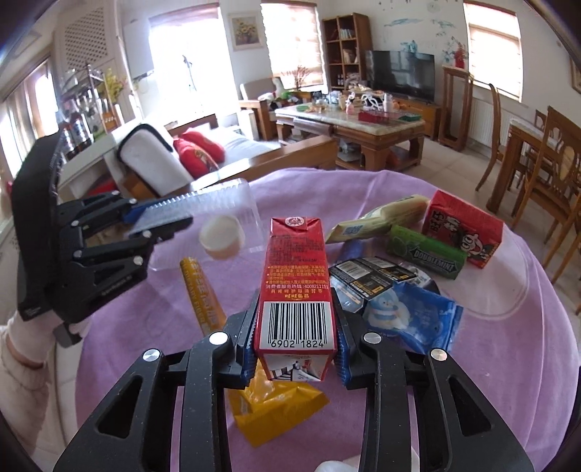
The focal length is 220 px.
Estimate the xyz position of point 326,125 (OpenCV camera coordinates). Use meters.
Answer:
(0.291, -0.970, 1.660)

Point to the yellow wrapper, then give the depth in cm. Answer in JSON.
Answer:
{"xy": [269, 399], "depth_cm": 11.9}

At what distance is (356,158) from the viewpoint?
1.730 metres

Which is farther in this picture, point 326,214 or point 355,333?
point 326,214

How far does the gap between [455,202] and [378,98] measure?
205.3cm

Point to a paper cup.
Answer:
[222,236]

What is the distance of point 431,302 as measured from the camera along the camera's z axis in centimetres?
14.4

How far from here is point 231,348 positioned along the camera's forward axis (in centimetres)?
7.4

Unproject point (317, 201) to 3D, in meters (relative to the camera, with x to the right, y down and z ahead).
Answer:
(0.034, -0.055, 0.291)

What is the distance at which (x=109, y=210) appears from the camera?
5.22 inches

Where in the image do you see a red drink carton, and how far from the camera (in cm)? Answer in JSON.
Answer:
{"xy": [296, 291], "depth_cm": 9.2}

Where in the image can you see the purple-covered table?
[508,327]

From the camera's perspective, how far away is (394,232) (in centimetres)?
20.1

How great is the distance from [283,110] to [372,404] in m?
2.513

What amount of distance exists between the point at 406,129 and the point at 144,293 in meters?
1.897

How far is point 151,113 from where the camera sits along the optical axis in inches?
90.12

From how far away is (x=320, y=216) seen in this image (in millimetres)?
270

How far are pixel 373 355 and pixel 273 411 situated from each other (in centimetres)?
9.3

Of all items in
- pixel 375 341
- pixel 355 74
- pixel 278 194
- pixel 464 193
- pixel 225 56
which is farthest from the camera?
pixel 355 74

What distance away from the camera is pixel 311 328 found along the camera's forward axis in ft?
0.266

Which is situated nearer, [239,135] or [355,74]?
[239,135]
